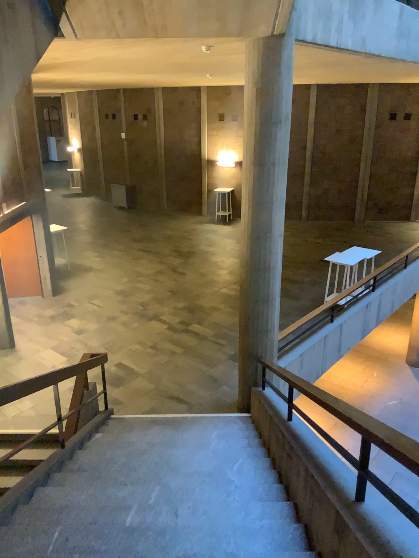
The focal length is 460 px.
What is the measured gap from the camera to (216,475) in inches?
151

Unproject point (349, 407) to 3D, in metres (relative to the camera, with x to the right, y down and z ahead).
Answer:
(0.68, 0.65, 2.23)

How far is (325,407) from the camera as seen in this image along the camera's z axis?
247cm

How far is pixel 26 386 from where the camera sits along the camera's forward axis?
349 cm

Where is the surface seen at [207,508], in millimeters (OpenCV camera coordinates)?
(-9, 1586, 3117)

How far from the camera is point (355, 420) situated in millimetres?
2062

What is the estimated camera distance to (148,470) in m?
3.96

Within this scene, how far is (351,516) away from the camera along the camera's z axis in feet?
6.66

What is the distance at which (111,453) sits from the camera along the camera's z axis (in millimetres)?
4488

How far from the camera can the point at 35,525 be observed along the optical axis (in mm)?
2910

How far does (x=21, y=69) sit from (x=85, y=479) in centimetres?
344

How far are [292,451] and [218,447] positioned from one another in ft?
5.09

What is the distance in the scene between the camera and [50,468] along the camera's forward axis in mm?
3893

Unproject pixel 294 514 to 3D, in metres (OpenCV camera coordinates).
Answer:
(0.56, 1.58, 3.03)
